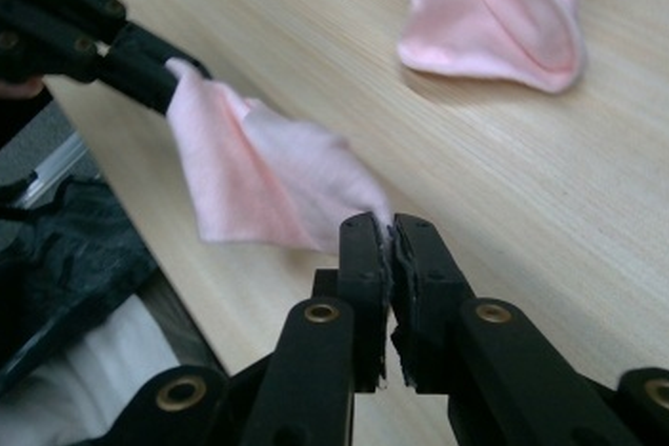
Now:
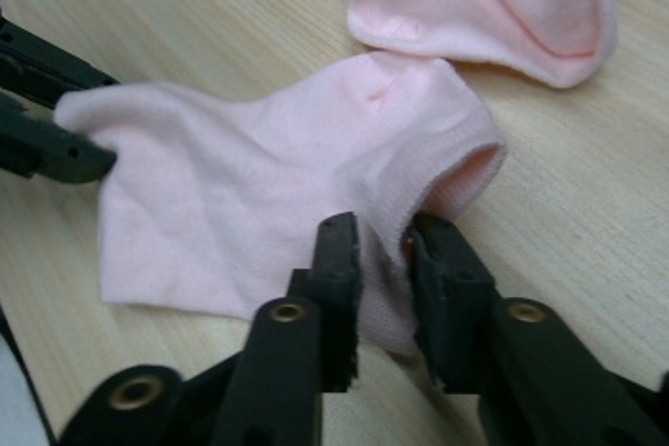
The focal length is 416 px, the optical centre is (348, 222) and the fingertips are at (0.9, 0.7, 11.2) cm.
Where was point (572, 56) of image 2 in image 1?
[558, 70]
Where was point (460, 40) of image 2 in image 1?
[479, 64]
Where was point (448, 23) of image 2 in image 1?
[471, 50]
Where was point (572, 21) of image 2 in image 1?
[556, 47]
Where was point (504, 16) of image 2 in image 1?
[510, 43]
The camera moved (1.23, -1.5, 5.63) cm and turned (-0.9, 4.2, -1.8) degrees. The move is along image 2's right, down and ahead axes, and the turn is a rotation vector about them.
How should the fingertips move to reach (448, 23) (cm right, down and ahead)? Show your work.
Same point in image 1: (471, 50)
Lens distortion: small
Without the rotation = (471, 50) rotated by (0.9, -4.2, 1.8) degrees = (445, 49)
Shift in y = 49 - 23 = 26 px
Pixels from centre = 49 - 222 = -173 px
Depth = (focal length × move down - pixels from centre × move ahead) / shift = (416 × (-1.5) - (-173) × 5.63) / 26 = (-624 - (-973.99)) / 26 = 349.99 / 26 = 13.5 cm
Right of the camera = (x - centre x) × depth / focal length = (448 - 348) × 13.5 / 416 = 3.2 cm
Down from the camera = (y - centre y) × depth / focal length = (23 - 222) × 13.5 / 416 = -6.5 cm
From the fingertips = (right, down, depth) - fingertips = (3.2, -6.5, 13.5) - (0.9, 0.7, 11.2) = (2.3, -7.2, 2.3) cm
Would the fingertips close on that exact spot? no
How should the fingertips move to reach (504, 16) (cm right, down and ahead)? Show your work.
Same point in image 1: (510, 43)
Lens distortion: small
Without the rotation = (510, 43) rotated by (0.9, -4.2, 1.8) degrees = (482, 45)
Shift in y = 45 - 16 = 29 px
Pixels from centre = 45 - 222 = -177 px
Depth = (focal length × move down - pixels from centre × move ahead) / shift = (416 × (-1.5) - (-177) × 5.63) / 29 = (-624 - (-996.51)) / 29 = 372.51 / 29 = 12.8 cm
Right of the camera = (x - centre x) × depth / focal length = (504 - 348) × 12.8 / 416 = 4.8 cm
Down from the camera = (y - centre y) × depth / focal length = (16 - 222) × 12.8 / 416 = -6.3 cm
From the fingertips = (right, down, depth) - fingertips = (4.8, -6.3, 12.8) - (0.9, 0.7, 11.2) = (3.9, -7.0, 1.6) cm
Would the fingertips close on that exact spot? no
